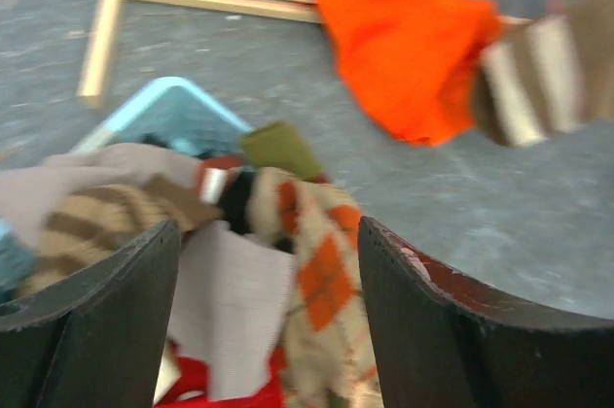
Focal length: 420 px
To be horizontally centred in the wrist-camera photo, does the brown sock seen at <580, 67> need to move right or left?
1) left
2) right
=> 1) left
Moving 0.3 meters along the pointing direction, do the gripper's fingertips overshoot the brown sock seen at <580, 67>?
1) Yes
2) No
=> 1) Yes
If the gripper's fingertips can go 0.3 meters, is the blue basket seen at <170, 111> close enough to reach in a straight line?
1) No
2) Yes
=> 2) Yes
